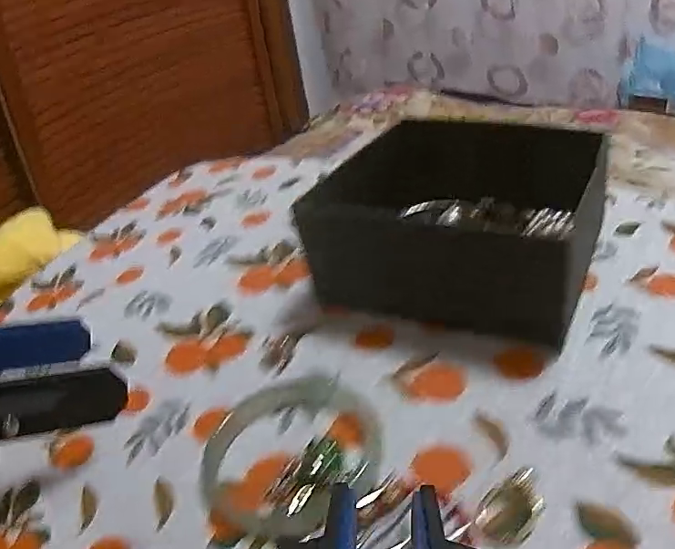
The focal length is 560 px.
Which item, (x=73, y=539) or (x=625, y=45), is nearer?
(x=73, y=539)

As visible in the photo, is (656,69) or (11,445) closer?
(11,445)

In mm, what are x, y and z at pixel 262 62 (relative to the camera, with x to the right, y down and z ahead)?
(-200, -560, 1397)

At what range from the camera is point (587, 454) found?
181 mm

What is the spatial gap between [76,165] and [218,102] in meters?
0.43

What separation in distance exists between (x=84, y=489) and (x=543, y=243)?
216 millimetres

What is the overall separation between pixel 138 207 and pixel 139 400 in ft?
0.86

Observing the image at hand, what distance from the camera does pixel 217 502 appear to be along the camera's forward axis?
19.7 centimetres

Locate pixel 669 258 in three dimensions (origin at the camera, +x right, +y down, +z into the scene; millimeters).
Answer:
(179, -15, 269)

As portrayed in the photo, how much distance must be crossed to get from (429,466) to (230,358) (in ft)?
0.39

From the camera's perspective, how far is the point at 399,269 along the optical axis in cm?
24.8

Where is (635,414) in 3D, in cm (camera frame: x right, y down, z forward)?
(11.5, 5.1, 19.0)

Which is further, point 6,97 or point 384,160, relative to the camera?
point 6,97

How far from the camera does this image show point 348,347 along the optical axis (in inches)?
10.16

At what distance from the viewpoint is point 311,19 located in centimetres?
228.5

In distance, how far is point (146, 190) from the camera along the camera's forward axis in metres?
1.12

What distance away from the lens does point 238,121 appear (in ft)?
4.42

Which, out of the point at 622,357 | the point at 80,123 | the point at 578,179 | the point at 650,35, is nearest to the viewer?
the point at 622,357

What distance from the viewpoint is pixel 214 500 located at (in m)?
0.20

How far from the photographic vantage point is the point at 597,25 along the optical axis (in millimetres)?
1772

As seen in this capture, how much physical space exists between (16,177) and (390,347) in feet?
2.95

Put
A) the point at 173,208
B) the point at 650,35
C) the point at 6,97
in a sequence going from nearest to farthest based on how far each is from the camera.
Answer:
the point at 173,208, the point at 6,97, the point at 650,35

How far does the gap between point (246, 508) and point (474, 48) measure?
217.6cm
